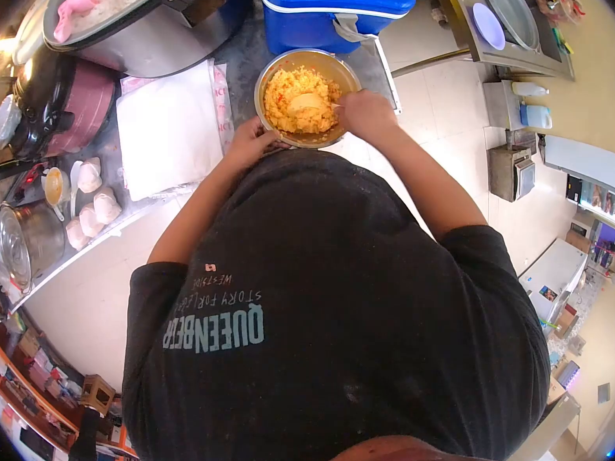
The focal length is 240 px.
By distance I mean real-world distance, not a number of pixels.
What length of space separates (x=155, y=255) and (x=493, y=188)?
245.8cm

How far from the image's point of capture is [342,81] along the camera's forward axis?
452 mm

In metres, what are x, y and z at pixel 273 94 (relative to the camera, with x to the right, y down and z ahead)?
(-0.072, -0.278, 0.437)

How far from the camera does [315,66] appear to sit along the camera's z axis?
1.495 ft

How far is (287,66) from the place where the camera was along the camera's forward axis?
1.396 feet

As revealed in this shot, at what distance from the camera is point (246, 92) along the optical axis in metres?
0.46

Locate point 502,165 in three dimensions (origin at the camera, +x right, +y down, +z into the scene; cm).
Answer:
(165.3, -55.5, 151.0)

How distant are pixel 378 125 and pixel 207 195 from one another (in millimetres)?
288

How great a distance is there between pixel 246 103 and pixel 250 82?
56mm

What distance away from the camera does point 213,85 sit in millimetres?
441

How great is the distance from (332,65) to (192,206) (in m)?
0.40

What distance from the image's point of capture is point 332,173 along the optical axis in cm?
28.1

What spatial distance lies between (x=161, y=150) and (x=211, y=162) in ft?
0.43

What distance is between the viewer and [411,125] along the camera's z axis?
1.43 metres

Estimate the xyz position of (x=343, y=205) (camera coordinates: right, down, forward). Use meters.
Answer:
(0.038, -0.026, 0.252)

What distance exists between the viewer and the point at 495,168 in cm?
159.6

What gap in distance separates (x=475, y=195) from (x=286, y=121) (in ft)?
6.47

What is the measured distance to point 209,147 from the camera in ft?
1.54
